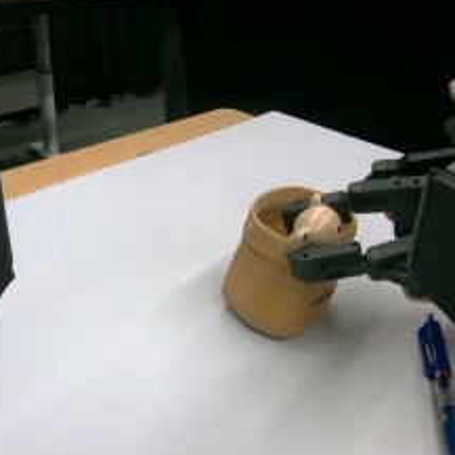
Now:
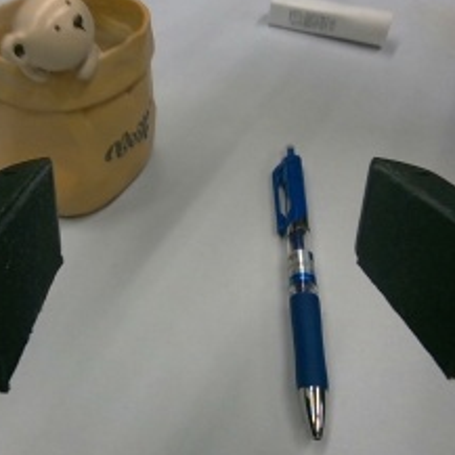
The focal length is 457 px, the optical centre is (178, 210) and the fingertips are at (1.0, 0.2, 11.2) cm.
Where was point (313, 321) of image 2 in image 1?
out of view
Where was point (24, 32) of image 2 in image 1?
[310, 229]
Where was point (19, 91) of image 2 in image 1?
[283, 256]
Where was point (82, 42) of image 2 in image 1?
[335, 239]
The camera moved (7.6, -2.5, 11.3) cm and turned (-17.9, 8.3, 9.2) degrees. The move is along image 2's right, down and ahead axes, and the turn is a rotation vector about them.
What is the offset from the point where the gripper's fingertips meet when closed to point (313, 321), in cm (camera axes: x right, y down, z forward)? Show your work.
Same point in image 1: out of view, so can't triangulate
Estimated depth ~ 17.5 cm
Right of the camera = (x - centre x) * depth / focal length = (313 - 178) * 17.5 / 457 = 5.2 cm
Down from the camera = (y - centre y) * depth / focal length = (321 - 210) * 17.5 / 457 = 4.3 cm
From the fingertips = (right, down, depth) - fingertips = (5.2, 4.3, 17.5) - (1.0, 0.2, 11.2) = (4.2, 4.1, 6.3) cm
Between the fingers? no
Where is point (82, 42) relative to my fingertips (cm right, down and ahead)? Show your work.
Same point in image 1: (335, 239)
Lens distortion: small
Corrected for the turn = (335, 239) rotated by (17.9, -8.3, -9.2) degrees = (259, 75)
Parallax in x = 259 - 82 = 177 px
Pixels from centre = 259 - 178 = 81 px
Depth = (focal length * move right - pixels from centre * move ahead) / parallax = (457 * 7.6 - 81 * 11.3) / 177 = (3473.2 - 915.3) / 177 = 2557.9 / 177 = 14.5 cm
Right of the camera = (x - centre x) * depth / focal length = (82 - 178) * 14.5 / 457 = -3.0 cm
Down from the camera = (y - centre y) * depth / focal length = (42 - 210) * 14.5 / 457 = -5.3 cm
From the fingertips = (right, down, depth) - fingertips = (-3.0, -5.3, 14.5) - (1.0, 0.2, 11.2) = (-4.0, -5.5, 3.3) cm
Between the fingers? no
